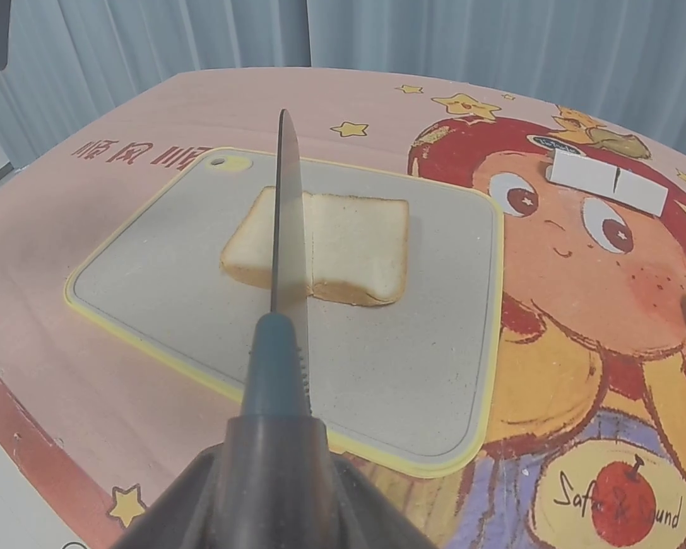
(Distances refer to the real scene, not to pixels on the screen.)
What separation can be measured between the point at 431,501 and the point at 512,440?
45mm

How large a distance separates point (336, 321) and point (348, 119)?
259mm

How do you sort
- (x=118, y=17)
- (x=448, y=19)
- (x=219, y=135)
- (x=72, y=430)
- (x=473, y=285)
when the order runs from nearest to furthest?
(x=72, y=430) → (x=473, y=285) → (x=219, y=135) → (x=448, y=19) → (x=118, y=17)

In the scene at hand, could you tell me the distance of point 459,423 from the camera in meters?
0.132

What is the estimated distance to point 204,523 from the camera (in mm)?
52

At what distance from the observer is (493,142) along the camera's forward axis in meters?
0.313

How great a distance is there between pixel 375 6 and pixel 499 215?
2.813 feet

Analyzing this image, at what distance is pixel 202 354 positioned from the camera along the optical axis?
5.93 inches

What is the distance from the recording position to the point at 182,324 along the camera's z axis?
16.2 centimetres

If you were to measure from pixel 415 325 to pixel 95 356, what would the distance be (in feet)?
0.571

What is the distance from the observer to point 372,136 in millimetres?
310

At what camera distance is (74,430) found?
0.384ft

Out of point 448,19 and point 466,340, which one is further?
point 448,19

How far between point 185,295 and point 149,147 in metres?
0.244

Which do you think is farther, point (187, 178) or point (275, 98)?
point (275, 98)

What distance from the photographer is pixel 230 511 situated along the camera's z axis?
5.3cm

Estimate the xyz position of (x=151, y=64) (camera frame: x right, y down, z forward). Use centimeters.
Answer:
(-75.9, -89.9, 108.1)

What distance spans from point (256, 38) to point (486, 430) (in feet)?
3.820

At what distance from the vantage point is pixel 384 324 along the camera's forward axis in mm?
165

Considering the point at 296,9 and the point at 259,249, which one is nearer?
the point at 259,249

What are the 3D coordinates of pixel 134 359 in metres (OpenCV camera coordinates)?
(-0.108, 0.045, 0.147)

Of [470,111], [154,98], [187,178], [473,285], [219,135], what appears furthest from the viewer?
[154,98]

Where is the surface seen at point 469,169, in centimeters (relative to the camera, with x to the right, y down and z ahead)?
(11.1, -8.9, 27.4)
